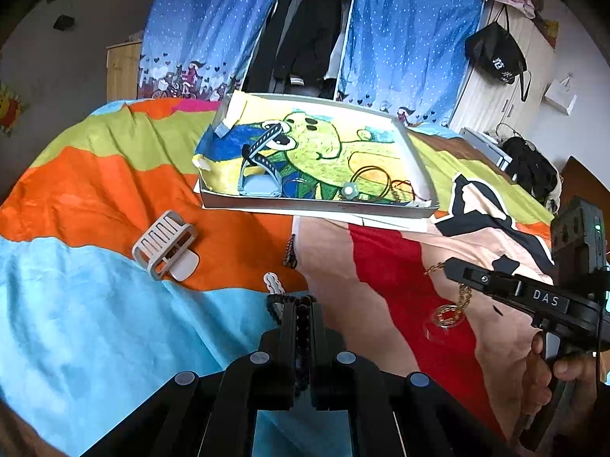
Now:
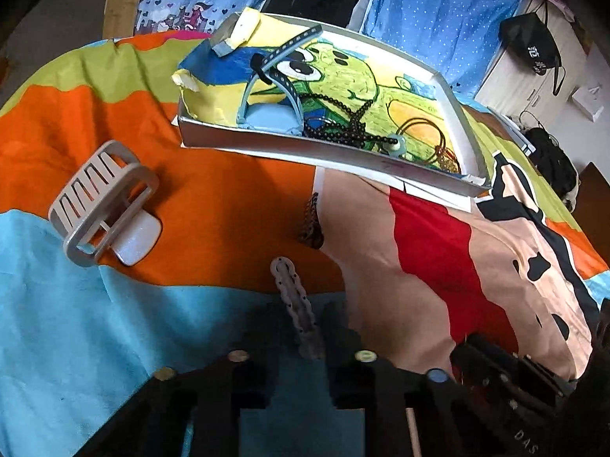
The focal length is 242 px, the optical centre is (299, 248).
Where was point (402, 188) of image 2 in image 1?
[360, 222]
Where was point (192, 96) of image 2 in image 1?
[207, 173]
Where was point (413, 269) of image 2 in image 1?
[369, 280]
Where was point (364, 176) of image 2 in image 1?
[329, 218]
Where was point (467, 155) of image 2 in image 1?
[420, 184]
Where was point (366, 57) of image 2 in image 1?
[332, 119]
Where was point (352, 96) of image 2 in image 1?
[319, 157]
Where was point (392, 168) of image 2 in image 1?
[351, 209]
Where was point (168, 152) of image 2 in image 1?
[195, 212]
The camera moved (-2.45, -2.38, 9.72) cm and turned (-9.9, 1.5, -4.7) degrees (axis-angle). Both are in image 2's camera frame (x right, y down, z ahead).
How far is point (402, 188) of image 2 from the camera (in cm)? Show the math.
Same point in image 1: (360, 222)
Lens distortion: too large to triangulate
Depth by eye ≈ 23.5 cm
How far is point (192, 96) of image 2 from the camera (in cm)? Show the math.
Same point in image 1: (207, 173)
Lens distortion: too large to triangulate
Depth by eye ≈ 15.2 cm
